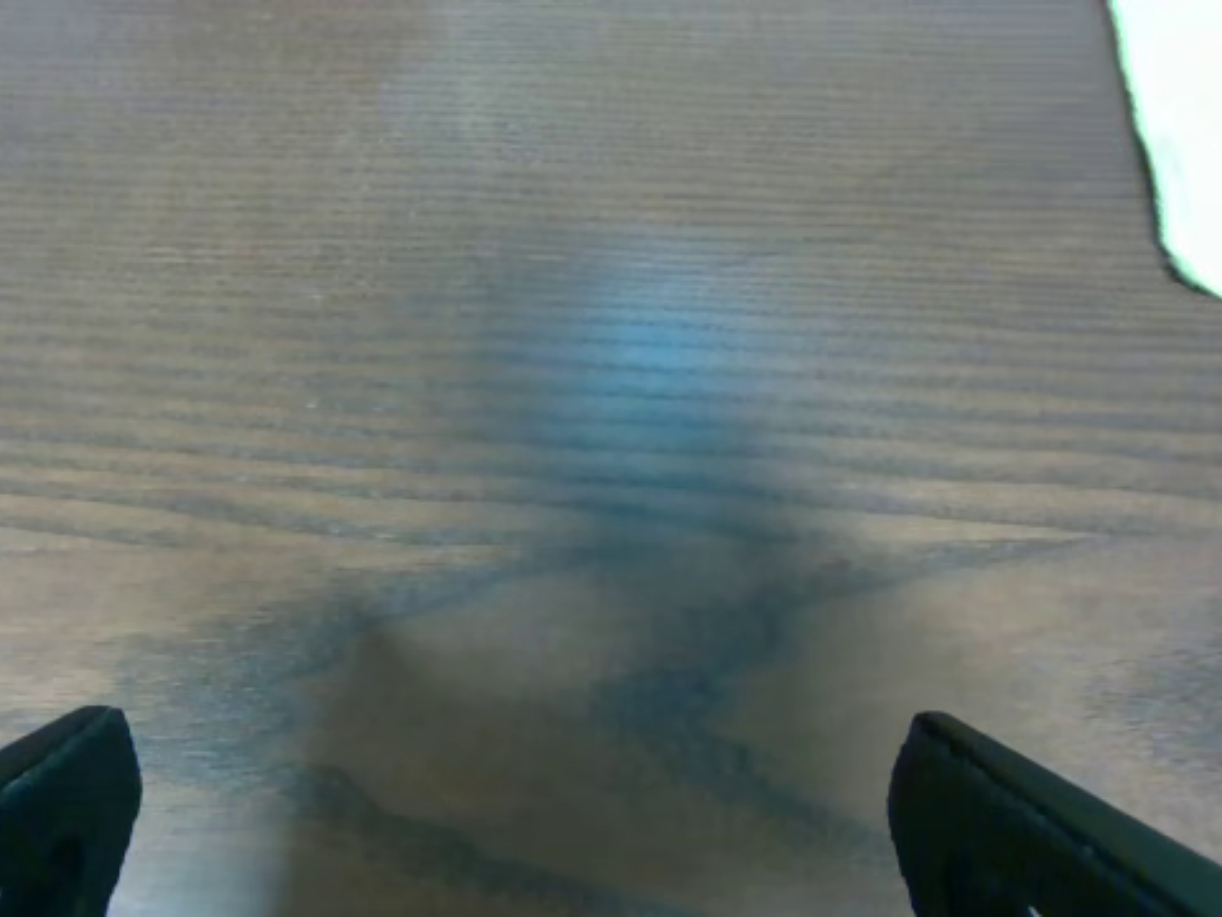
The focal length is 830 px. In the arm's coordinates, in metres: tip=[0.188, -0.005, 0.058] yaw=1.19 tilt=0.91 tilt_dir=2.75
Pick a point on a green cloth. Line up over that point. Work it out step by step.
Green cloth: pixel (1218, 54)
Spot straight below the gripper: (494, 795)
Gap right in the picture ≈ 0.216 m
Gap up in the picture ≈ 0.213 m
Picture right, in the arm's axes = (cos(yaw), sin(yaw)) = (cos(1.19), sin(1.19)) = (0.372, 0.928)
Picture up, in the arm's axes = (-sin(yaw), cos(yaw)) = (-0.928, 0.372)
Move = gap right * picture right + gap up * picture up = 0.216 * (0.372, 0.928) + 0.213 * (-0.928, 0.372) = (-0.117, 0.280) m
Target = tip + move = (0.188, -0.005) + (-0.117, 0.280) = (0.071, 0.275) m
Distance to move = sqrt((-0.117)^2 + 0.280^2) = 0.303 m
Already lined up (within 0.02 m)? 0.303 >= 0.02, so no
